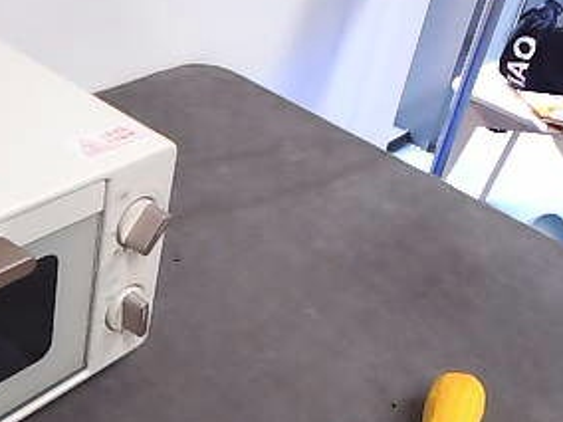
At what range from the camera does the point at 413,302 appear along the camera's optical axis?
866mm

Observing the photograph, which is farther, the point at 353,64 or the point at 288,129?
the point at 353,64

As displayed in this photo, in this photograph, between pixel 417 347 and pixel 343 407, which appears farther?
pixel 417 347

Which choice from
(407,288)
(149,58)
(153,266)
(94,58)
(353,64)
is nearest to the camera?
(153,266)

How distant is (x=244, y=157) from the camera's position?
3.398 ft

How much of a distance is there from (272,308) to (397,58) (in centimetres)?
111.5

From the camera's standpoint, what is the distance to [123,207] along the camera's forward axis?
58.2cm

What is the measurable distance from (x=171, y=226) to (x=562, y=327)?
1.290ft

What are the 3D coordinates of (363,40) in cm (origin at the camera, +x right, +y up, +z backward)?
(14.7, 30.5, -166.0)

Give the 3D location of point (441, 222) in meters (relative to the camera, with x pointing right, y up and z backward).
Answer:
(0.176, -0.014, -1.002)

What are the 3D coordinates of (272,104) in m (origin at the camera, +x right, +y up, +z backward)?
(-0.012, 0.137, -1.171)

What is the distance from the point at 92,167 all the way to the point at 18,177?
0.046 metres

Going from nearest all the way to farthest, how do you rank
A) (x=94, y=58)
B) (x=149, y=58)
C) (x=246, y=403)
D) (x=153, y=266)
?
1. (x=153, y=266)
2. (x=246, y=403)
3. (x=94, y=58)
4. (x=149, y=58)

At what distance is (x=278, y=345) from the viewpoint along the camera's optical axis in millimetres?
769

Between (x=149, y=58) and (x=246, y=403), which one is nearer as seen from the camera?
(x=246, y=403)

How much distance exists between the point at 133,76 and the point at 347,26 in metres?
0.544

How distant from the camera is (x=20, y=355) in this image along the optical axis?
1.903 feet

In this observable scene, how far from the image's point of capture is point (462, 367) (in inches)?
31.30

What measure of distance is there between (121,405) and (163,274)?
0.176m

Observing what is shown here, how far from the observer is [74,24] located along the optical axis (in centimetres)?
101.9

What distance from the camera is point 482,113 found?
2.267 metres

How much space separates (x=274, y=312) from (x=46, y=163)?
1.051ft

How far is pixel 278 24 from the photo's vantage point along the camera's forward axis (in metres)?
1.387
